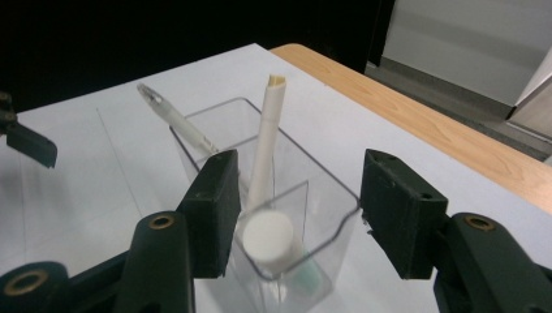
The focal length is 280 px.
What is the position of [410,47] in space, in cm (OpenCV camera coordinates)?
(75.7, -60.6, 157.4)

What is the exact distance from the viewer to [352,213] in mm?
138

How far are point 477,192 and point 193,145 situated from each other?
10.39 inches

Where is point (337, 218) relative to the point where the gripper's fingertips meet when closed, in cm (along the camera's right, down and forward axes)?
(2.8, 3.0, 5.5)

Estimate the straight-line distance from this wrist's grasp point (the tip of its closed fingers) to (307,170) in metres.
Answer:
0.065

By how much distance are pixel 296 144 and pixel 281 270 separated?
7.6cm

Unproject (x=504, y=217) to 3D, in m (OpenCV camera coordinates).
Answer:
(0.202, 0.054, 0.248)

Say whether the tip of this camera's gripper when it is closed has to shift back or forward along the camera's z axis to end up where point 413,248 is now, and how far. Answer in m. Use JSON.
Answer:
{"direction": "back", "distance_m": 0.038}

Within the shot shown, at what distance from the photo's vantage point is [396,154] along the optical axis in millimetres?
310

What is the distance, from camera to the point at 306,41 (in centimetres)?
131.0

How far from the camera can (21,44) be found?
57.1 cm

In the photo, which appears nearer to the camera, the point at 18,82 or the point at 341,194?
the point at 341,194

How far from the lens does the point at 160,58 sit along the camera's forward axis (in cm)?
79.2

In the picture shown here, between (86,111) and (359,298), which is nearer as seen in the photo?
(359,298)

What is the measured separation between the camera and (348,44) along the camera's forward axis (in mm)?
1277

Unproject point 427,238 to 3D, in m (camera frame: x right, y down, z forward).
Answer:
(0.040, 0.021, 0.074)

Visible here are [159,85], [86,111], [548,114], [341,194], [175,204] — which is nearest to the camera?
[341,194]

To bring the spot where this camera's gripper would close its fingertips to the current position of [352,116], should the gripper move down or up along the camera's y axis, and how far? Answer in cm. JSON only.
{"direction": "up", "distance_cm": 5.7}

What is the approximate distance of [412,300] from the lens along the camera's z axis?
20.2 centimetres

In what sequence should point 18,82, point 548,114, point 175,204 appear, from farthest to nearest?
point 548,114
point 18,82
point 175,204

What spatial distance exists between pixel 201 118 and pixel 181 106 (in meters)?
0.204

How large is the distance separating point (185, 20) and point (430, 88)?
137.9cm

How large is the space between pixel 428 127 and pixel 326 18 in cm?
109.4

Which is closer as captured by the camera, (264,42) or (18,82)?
(18,82)

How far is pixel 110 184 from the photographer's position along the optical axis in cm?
29.3

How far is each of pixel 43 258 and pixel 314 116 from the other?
1.016ft

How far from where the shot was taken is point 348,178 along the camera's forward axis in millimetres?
288
